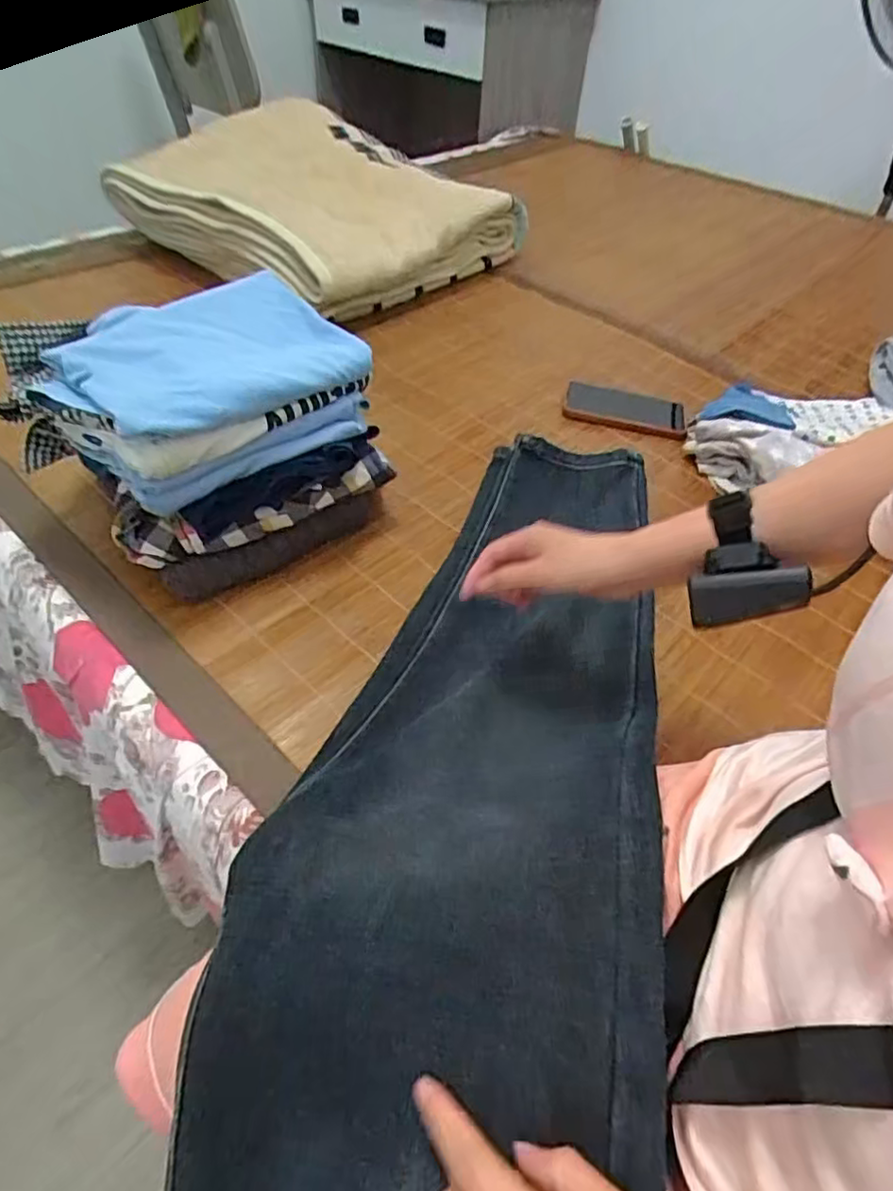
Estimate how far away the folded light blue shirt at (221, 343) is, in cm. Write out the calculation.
Opposite edges: (34, 393), (329, 321)
Real span ≈ 27.2 cm
Apparent span = √((329 - 34)² + (393 - 321)²) = 304 px
Focal length ≈ 650 px
Depth = focal length × real span / apparent span = 650 × 27.2 / 304 = 58.2 cm
